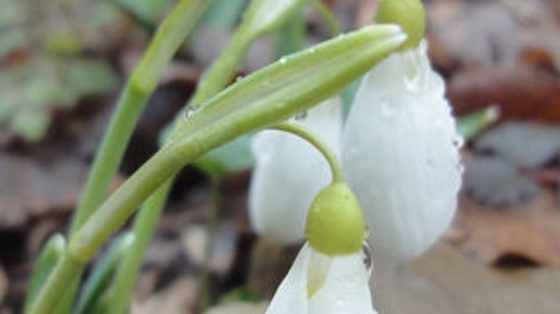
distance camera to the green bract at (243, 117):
5.1 inches
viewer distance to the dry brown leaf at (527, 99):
9.1 inches
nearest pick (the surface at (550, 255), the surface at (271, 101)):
the surface at (271, 101)
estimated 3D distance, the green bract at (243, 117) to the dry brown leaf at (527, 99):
4.3 inches
